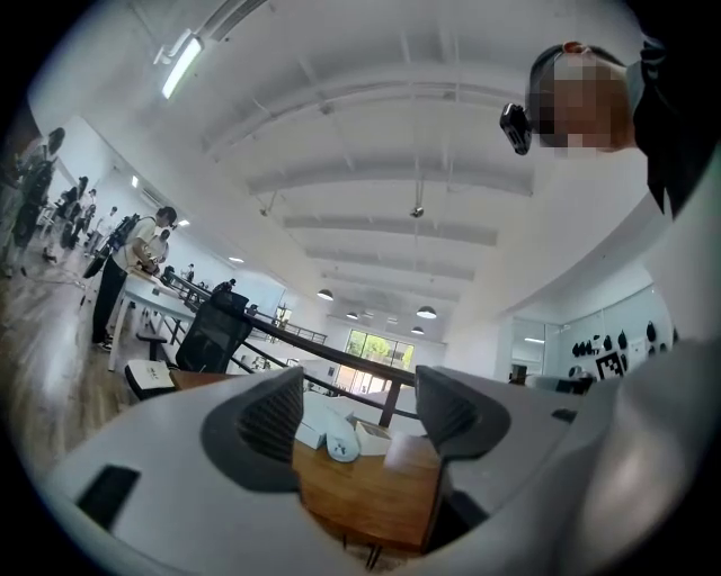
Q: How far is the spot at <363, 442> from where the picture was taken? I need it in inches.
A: 17.4 inches
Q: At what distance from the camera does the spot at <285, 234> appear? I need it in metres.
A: 5.015 metres
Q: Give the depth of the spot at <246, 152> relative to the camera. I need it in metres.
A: 2.379 metres
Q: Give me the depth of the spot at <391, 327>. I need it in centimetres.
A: 673.0 centimetres
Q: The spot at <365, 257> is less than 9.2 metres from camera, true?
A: yes
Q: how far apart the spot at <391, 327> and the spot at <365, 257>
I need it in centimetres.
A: 319.2 centimetres
